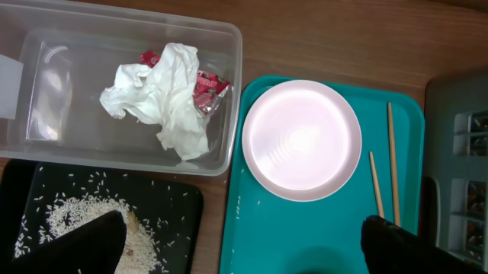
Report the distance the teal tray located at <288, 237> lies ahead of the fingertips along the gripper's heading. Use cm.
20.8 cm
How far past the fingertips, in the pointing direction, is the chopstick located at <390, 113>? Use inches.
12.5 in
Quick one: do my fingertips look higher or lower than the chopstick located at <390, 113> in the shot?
lower
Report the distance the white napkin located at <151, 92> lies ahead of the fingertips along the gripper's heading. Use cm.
26.7 cm
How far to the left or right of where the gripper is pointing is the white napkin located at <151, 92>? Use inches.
left: 5.1 in
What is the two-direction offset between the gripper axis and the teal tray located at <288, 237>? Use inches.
right: 2.7 in; down: 9.4 in
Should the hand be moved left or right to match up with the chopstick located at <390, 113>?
right
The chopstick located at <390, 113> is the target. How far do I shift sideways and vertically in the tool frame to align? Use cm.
right: 24.5 cm; down: 7.2 cm
